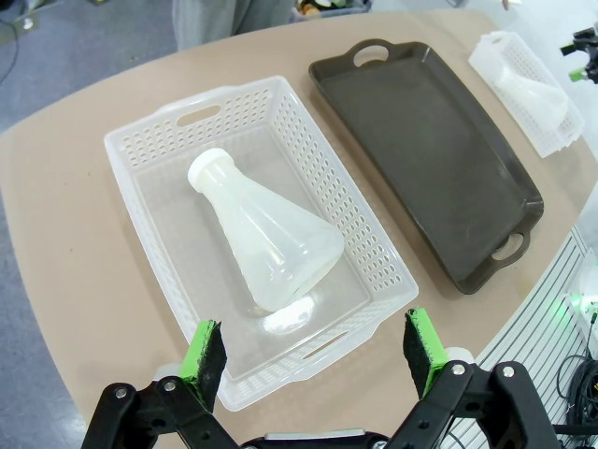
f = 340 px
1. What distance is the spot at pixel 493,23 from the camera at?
74.1 cm.
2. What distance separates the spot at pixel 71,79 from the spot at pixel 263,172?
158.2 cm.
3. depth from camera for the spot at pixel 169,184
37.2 cm.
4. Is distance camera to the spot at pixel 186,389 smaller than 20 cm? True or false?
True.
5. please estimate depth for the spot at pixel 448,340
39.3 cm.
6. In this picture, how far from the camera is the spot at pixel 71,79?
131.4 cm.
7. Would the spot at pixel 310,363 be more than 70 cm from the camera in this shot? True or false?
False.
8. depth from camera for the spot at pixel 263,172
40.6 cm.
